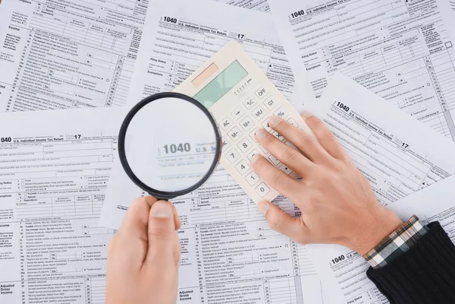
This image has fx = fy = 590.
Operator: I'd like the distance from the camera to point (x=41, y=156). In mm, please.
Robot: 667 mm, roughly.
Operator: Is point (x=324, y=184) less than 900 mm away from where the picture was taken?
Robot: yes
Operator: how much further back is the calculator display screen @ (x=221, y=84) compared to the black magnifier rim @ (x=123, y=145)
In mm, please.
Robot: About 121 mm.
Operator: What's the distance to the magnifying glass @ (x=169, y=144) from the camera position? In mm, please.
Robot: 535 mm, roughly.
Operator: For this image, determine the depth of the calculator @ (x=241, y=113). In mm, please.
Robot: I'd estimate 658 mm.
